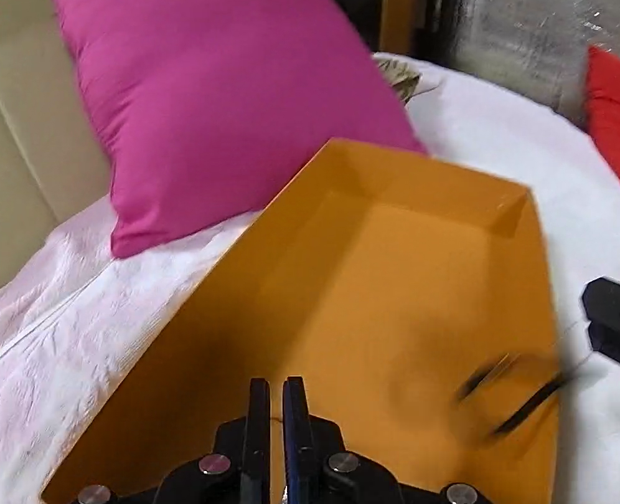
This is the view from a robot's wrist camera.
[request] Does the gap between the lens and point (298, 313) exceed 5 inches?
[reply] yes
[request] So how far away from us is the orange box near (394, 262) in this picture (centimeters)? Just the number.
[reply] 30.5
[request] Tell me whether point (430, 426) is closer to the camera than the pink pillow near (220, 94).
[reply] yes
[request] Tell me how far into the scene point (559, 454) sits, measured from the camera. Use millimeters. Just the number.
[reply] 177
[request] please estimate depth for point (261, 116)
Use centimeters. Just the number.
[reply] 31.5
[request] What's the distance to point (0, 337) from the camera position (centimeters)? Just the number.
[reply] 23.6
